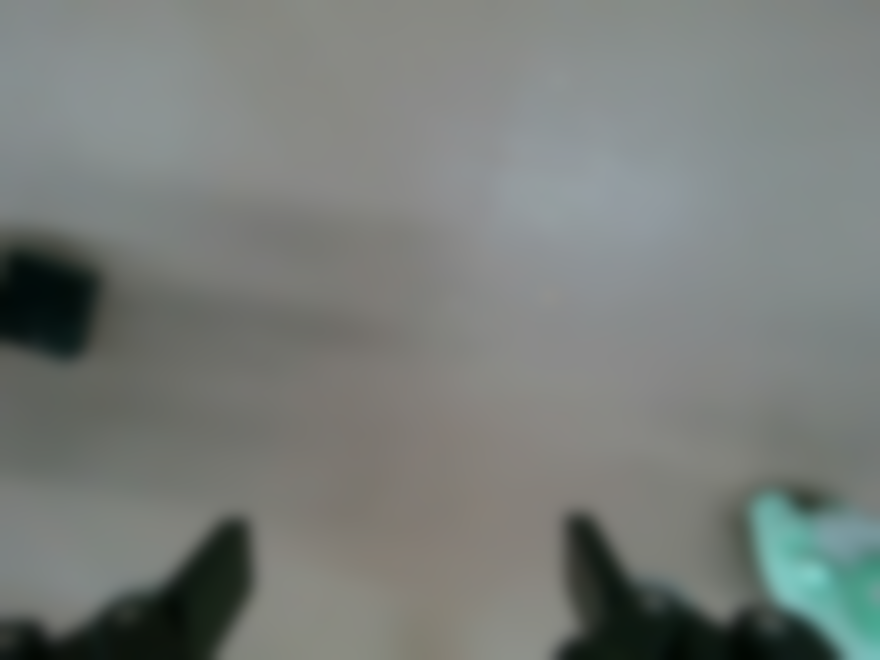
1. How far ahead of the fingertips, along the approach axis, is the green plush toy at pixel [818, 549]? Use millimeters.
248
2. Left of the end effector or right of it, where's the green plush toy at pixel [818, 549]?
right
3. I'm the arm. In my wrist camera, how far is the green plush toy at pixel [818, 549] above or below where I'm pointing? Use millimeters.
down by 148
